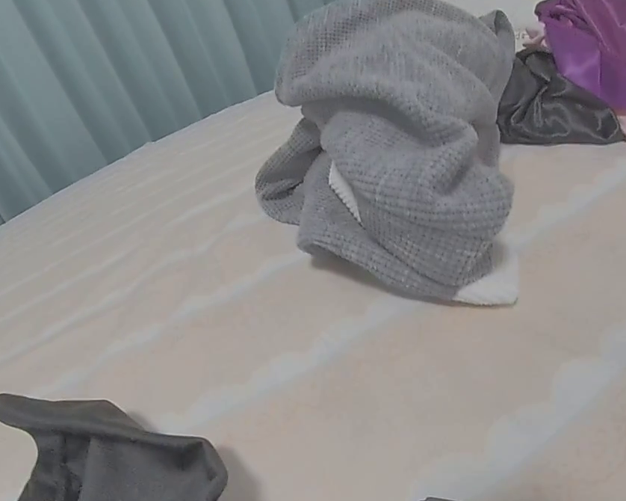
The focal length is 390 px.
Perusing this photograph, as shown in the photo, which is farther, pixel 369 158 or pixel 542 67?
pixel 542 67

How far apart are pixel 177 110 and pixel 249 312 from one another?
120.7cm

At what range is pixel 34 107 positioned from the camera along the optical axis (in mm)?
1023

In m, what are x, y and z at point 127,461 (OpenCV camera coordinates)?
(-0.064, 0.074, 0.113)

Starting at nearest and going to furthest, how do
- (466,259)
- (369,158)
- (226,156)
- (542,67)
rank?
(466,259)
(369,158)
(542,67)
(226,156)

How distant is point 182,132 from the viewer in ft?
2.92

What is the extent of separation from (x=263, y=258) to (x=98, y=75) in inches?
47.04

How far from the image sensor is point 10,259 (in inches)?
18.78

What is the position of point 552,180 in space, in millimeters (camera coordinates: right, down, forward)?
(150, -47, 231)

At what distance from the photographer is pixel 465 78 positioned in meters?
0.21

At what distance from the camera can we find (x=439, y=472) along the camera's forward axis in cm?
10.3

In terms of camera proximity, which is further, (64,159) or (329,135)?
(64,159)

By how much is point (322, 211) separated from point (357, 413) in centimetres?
10.0

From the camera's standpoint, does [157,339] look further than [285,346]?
Yes

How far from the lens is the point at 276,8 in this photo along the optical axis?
1.23m

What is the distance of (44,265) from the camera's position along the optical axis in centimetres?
37.5

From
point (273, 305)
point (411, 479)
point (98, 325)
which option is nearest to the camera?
point (411, 479)

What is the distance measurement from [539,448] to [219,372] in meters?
0.13

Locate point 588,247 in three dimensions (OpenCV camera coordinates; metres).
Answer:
(0.132, -0.005, 0.172)

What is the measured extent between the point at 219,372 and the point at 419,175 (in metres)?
0.12

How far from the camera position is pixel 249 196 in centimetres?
33.4

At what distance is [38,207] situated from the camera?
82.5 cm

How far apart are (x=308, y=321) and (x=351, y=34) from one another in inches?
7.03
